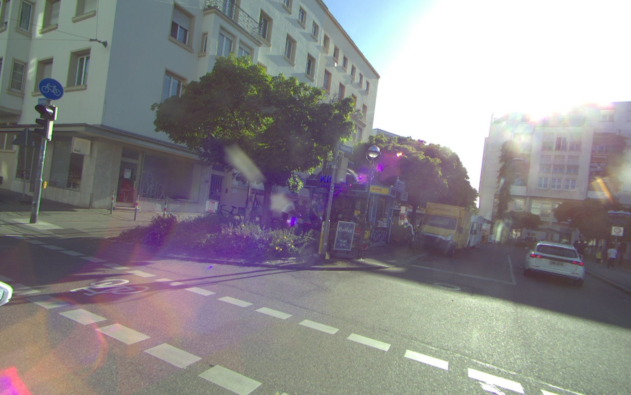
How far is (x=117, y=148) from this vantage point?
47.1 ft

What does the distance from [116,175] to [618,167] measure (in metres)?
51.4

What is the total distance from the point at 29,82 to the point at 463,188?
30198 millimetres

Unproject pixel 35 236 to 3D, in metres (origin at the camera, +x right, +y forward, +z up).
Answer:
(-6.97, 8.02, -0.72)

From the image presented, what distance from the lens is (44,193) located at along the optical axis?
15.7 m

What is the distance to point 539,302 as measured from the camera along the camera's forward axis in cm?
820

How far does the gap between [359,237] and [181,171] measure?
41.3ft

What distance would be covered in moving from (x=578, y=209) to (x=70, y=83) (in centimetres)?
3984

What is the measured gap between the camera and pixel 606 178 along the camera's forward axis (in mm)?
39714

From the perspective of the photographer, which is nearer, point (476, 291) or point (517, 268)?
point (476, 291)

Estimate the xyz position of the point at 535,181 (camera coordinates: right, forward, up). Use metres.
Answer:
(28.90, 42.82, 3.17)

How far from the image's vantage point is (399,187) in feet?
51.3

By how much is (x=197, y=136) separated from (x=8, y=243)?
202 inches

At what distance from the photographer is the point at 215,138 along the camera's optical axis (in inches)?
388

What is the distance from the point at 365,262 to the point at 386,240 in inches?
285

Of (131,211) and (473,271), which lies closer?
(473,271)

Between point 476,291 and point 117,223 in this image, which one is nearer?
point 476,291

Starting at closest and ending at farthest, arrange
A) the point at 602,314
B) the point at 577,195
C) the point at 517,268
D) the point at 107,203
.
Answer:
the point at 602,314 < the point at 107,203 < the point at 517,268 < the point at 577,195

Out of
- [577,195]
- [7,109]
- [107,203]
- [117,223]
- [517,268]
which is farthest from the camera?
[577,195]

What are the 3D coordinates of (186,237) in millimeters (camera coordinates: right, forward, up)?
(-3450, 8587, -796)

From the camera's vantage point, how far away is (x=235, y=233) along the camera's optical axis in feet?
29.8

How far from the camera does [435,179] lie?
64.8ft

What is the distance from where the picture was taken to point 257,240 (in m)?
9.01
